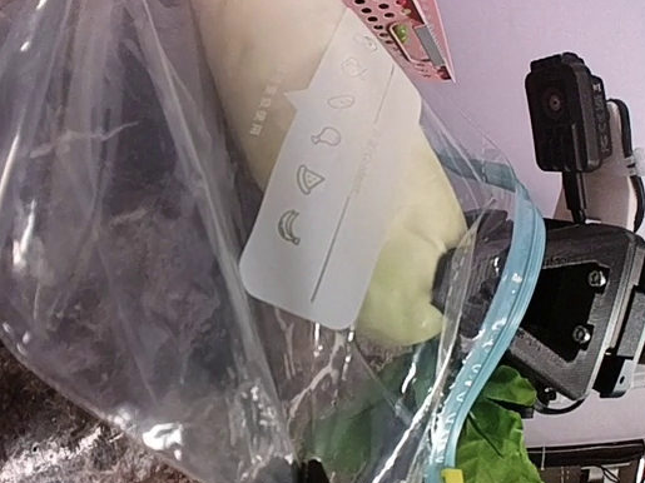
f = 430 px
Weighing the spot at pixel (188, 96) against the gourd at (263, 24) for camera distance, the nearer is the gourd at (263, 24).
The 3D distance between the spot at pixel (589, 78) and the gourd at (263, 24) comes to 14.0cm.
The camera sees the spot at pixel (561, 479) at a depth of 63.7cm.
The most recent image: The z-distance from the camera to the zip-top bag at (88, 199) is 12.9cm.
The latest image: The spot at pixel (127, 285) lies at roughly 13.9cm from the camera.
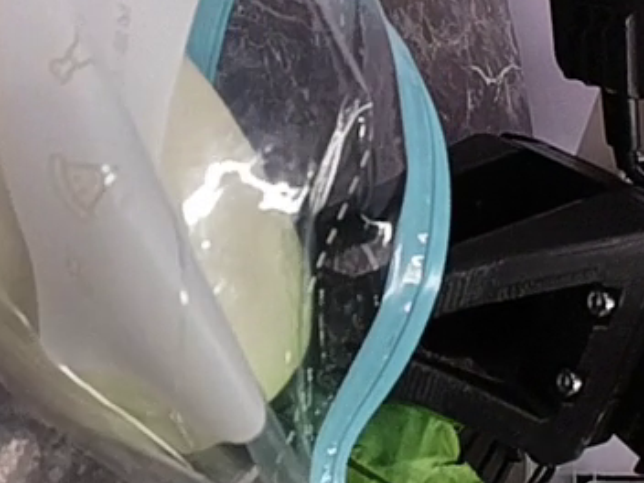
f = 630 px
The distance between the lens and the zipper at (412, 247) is 11.4cm.
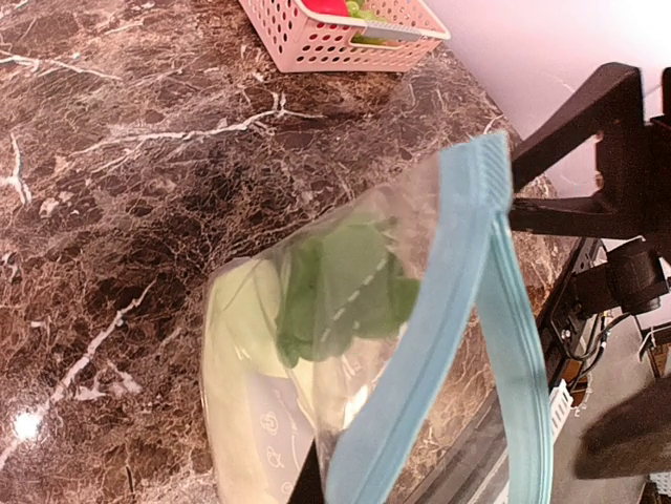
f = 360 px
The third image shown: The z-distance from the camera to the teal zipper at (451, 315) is 6.2cm.
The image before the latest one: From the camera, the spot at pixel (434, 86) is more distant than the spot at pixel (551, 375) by 23.1cm.
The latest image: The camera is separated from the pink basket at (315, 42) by 29.7cm.
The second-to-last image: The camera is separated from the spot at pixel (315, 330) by 11.0cm.
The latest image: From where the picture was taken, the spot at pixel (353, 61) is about 35.3cm away.
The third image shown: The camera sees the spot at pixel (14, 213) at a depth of 18.6cm.
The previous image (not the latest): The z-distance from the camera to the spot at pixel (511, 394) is 13.9cm.
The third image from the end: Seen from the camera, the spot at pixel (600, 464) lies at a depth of 59.8cm.
